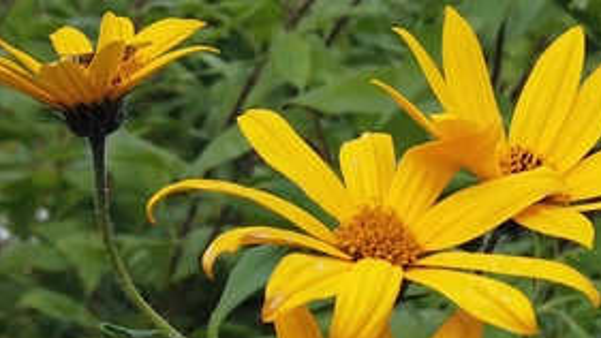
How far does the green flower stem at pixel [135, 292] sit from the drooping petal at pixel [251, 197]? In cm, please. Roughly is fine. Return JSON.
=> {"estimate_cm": 4}
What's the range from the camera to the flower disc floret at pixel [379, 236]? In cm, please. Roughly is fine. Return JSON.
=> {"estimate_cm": 38}
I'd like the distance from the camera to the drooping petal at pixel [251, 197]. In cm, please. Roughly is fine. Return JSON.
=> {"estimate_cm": 37}
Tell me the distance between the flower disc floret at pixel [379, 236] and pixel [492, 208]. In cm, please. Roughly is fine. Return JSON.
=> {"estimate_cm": 2}
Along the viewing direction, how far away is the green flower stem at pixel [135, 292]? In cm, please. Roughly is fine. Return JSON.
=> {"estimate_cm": 40}
